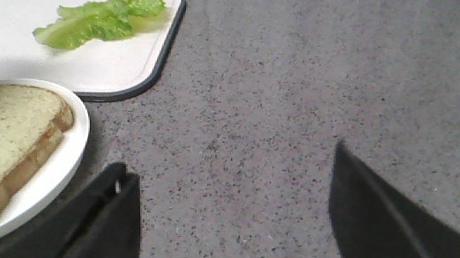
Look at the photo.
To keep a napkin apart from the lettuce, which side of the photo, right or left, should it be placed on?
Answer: right
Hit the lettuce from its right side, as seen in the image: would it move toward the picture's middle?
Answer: no
